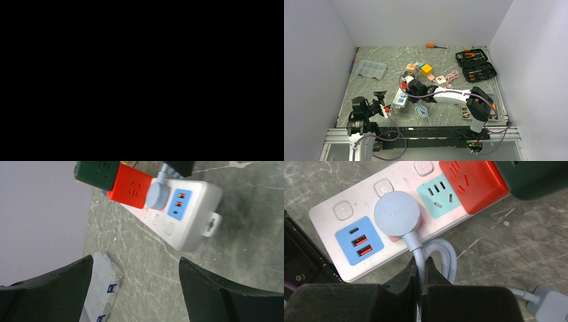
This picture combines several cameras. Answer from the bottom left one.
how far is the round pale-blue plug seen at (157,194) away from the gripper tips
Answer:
9.1 cm
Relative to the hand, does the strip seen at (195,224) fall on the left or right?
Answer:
right
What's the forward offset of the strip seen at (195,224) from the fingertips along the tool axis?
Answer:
3.2 cm
